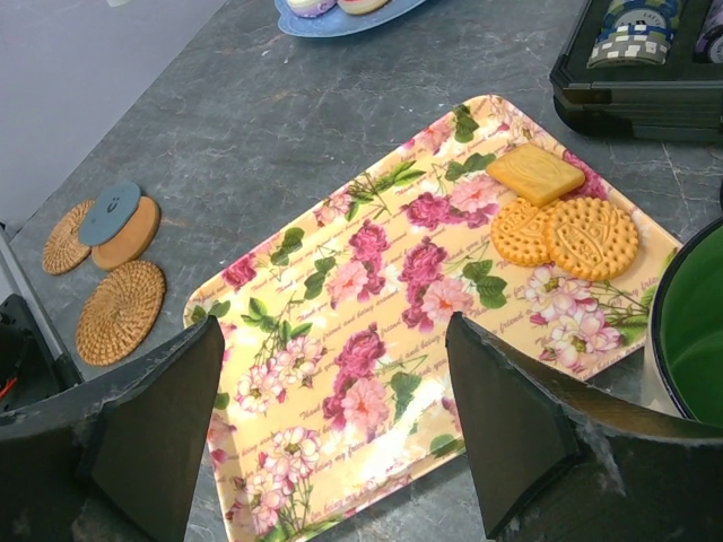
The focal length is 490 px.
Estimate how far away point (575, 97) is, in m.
0.287
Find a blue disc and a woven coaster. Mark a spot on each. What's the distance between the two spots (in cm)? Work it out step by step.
Blue disc: at (116, 202), depth ≈ 54.5 cm
Woven coaster: at (123, 305), depth ≈ 45.3 cm
Gap across the image ≈ 11.9 cm
Depth gap = 54.5 − 45.3 = 9.2 cm
Total distance = √(gap across the image² + depth gap²) = √(11.9² + 9.2²) = 15.0 cm
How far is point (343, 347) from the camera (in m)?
0.322
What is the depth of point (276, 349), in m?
0.349
